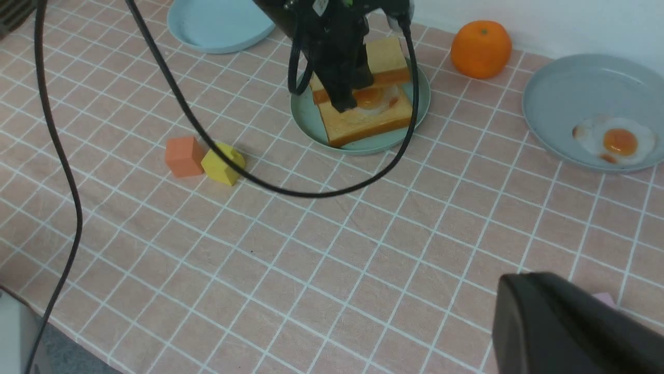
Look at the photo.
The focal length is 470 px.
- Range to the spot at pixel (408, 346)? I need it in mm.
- It's about 463 millimeters away.
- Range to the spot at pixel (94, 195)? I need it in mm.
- It's about 605 millimeters away.
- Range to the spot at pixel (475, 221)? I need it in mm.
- It's about 529 millimeters away.
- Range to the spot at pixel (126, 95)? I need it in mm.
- It's about 699 millimeters away.
